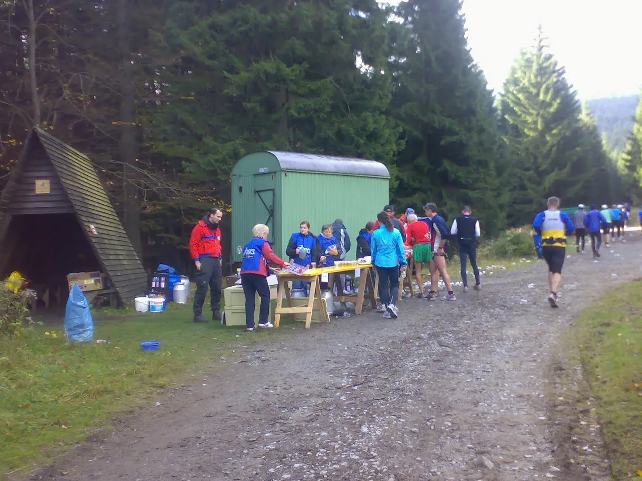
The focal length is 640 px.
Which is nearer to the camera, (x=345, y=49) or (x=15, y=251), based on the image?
(x=15, y=251)

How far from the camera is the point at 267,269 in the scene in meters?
9.96

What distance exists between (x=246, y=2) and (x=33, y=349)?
50.2 feet

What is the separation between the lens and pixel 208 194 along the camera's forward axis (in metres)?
21.9

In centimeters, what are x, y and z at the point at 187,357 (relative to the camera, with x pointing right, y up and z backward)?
(-167, -147, -815)

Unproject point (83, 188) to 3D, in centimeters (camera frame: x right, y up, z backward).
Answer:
(-497, 110, -1368)

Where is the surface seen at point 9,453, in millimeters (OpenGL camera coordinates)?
(-2323, -1588, -4905)

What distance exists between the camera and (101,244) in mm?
13052

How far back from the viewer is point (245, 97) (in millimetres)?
19885

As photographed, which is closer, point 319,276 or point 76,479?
point 76,479

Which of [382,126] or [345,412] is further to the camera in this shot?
[382,126]

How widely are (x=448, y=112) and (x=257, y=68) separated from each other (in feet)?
38.9

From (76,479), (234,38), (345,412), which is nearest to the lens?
(76,479)

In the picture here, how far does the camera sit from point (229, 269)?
19.2 m

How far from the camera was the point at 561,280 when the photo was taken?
14828 millimetres

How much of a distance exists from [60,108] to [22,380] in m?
15.1

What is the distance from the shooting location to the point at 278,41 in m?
19.8

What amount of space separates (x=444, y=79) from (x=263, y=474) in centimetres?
2571

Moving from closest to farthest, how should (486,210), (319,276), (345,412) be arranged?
(345,412)
(319,276)
(486,210)

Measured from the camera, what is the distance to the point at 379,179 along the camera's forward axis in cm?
1753

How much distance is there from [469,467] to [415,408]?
1.34 meters

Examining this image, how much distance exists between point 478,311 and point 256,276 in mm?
3922

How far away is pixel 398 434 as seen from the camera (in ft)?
16.6
